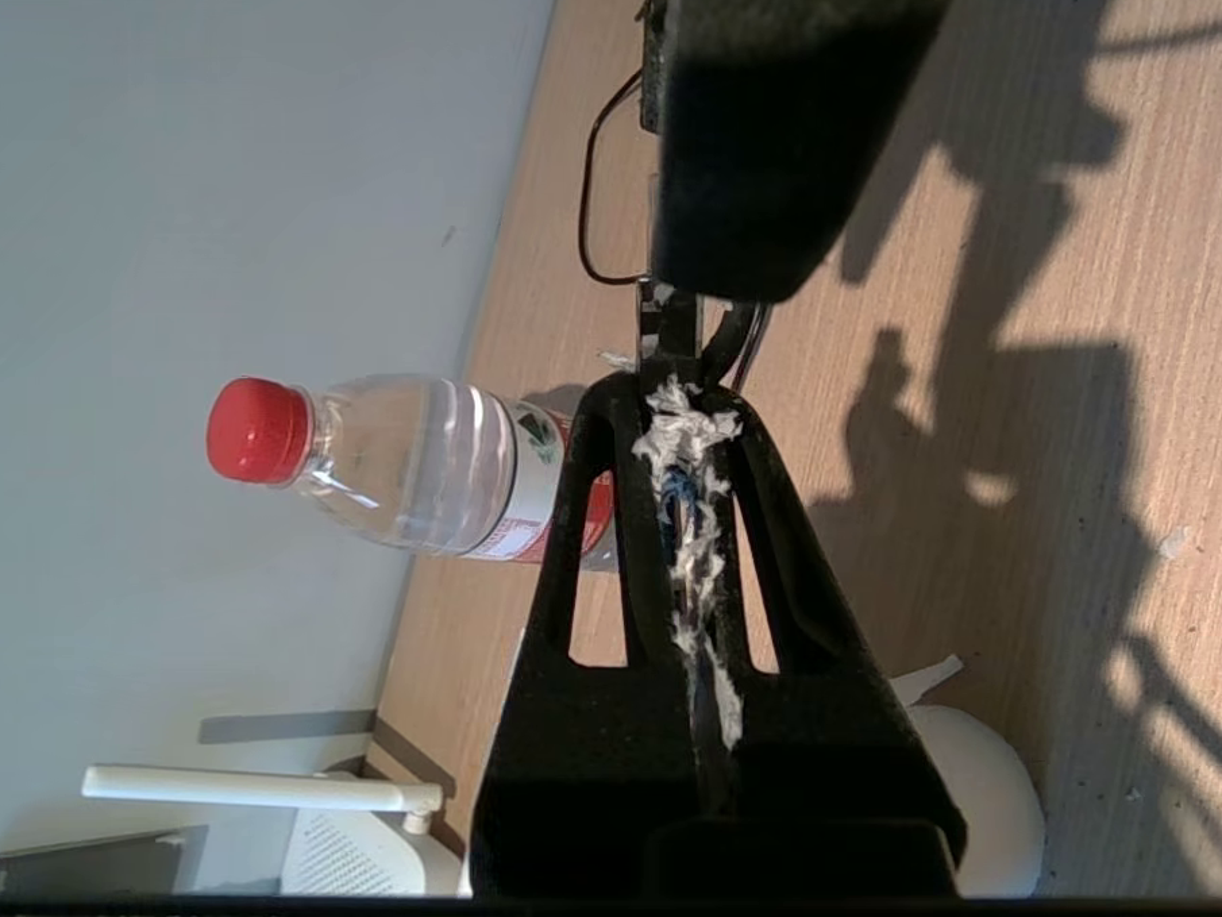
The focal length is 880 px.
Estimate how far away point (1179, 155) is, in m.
0.303
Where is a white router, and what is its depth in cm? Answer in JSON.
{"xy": [344, 851], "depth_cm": 47.5}
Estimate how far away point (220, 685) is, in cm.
46.2
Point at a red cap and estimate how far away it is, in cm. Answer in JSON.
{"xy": [258, 431], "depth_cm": 26.7}
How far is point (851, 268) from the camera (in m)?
0.376
